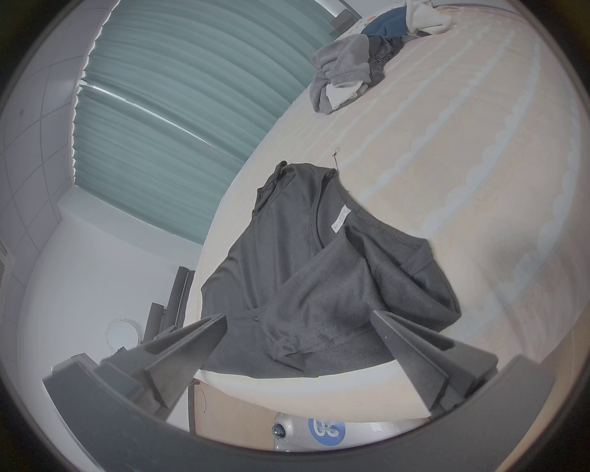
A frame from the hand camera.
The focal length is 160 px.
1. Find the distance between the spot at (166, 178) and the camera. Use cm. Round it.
The spot at (166, 178) has a depth from the camera of 157cm.
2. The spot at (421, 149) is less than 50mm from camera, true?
No.
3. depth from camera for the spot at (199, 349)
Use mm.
The camera is separated from the spot at (199, 349) by 60mm.
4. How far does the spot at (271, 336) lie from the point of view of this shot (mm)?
The spot at (271, 336) has a depth from the camera of 166mm.
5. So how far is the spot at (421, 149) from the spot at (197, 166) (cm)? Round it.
Between the spot at (421, 149) and the spot at (197, 166), the distance is 201cm.
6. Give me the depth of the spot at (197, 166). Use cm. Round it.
From the viewpoint of this photo, the spot at (197, 166) is 156cm away.
